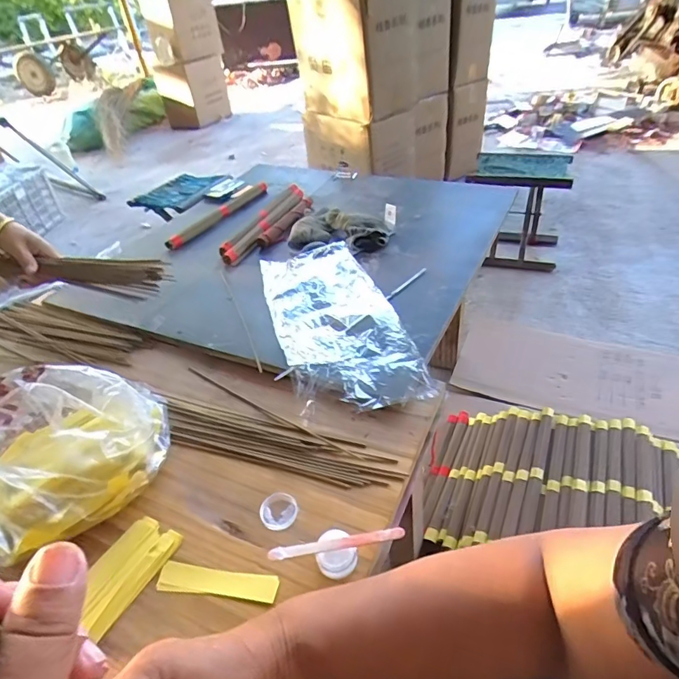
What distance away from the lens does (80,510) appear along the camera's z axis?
18.19 inches

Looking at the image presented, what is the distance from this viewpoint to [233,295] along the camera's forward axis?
773 millimetres

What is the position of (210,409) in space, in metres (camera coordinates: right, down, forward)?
(-0.165, 0.090, 0.602)

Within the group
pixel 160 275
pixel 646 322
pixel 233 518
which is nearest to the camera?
pixel 233 518

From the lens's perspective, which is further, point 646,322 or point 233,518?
point 646,322

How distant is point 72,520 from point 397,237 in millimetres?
660

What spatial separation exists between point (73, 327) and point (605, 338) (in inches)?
47.63

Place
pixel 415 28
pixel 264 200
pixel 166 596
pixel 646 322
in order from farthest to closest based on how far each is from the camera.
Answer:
pixel 415 28
pixel 646 322
pixel 264 200
pixel 166 596

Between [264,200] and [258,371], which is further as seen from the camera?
[264,200]

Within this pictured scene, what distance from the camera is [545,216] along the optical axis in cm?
174.0

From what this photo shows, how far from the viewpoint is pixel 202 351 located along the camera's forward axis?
679mm

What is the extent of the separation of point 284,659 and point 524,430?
75.6 cm

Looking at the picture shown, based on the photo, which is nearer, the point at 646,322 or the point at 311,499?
the point at 311,499

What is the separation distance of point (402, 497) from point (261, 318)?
34.3cm

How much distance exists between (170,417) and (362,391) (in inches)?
9.61

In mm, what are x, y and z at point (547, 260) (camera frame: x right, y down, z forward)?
(675, -257, 1524)

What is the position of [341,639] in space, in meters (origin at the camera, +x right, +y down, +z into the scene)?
(0.001, 0.176, 0.275)

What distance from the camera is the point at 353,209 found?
1050 mm

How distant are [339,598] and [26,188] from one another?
236.8 centimetres

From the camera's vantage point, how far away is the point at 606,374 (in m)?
1.12

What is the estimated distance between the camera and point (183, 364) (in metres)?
0.67

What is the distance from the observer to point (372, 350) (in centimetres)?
62.1

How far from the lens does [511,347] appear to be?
46.84 inches
